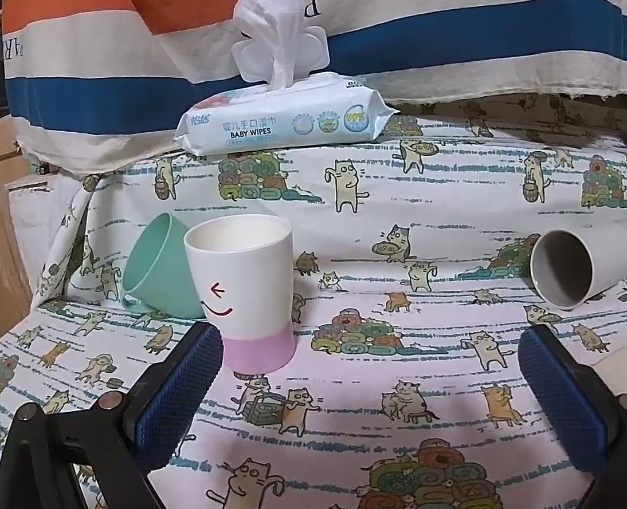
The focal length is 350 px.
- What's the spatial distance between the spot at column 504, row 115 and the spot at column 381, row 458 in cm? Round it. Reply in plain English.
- The distance is about 46 centimeters.
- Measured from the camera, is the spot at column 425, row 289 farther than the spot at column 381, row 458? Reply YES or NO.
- YES
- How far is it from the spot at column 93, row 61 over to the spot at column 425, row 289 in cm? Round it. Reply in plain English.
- Around 44 centimeters, point to point.
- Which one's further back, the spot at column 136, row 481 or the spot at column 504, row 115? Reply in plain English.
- My answer is the spot at column 504, row 115.
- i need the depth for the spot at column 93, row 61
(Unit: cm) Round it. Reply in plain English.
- The spot at column 93, row 61 sits about 29 centimeters away.
